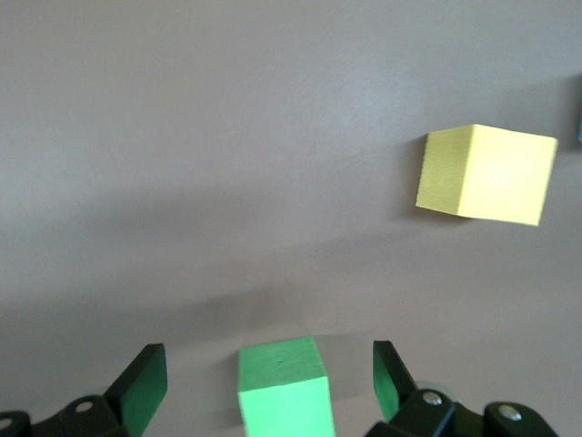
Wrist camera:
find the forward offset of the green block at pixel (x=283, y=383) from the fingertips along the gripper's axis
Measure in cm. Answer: 7.3 centimetres
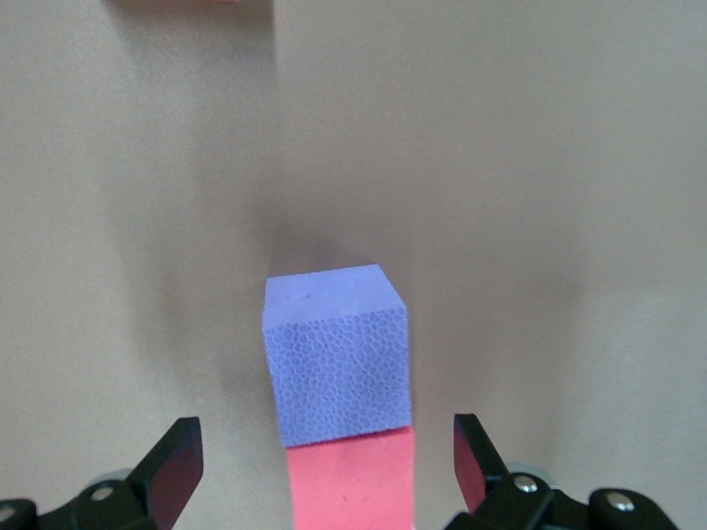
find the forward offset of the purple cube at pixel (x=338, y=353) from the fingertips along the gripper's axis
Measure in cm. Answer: 0.7 centimetres
